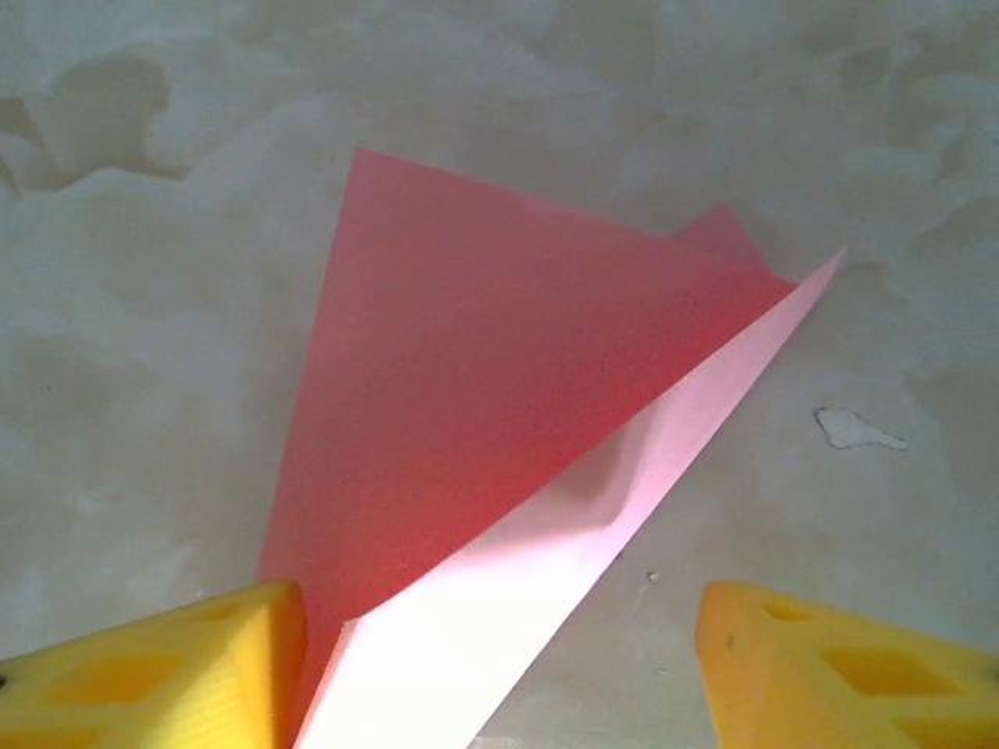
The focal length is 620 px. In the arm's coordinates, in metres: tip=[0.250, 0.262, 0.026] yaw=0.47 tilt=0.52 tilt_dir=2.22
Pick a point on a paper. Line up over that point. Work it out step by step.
Paper: at (525, 362)
Where the gripper would land: (511, 586)
Offset right in the image ≈ 0.003 m
Offset up in the image ≈ 0.040 m
Image right, in the arm's axes = (cos(yaw), sin(yaw)) = (cos(0.47), sin(0.47)) = (0.892, 0.453)
Image up, in the arm's axes = (-sin(yaw), cos(yaw)) = (-0.453, 0.892)
Move = offset right × image right + offset up × image up = 0.003 × (0.892, 0.453) + 0.040 × (-0.453, 0.892) = (-0.015, 0.037) m
Goal = tip + move = (0.250, 0.262) + (-0.015, 0.037) = (0.235, 0.299) m
Distance to move = √((-0.015)² + 0.037²) = 0.040 m
Lined up to begin with (within 0.02 m)? 0.040 ≥ 0.02, so no
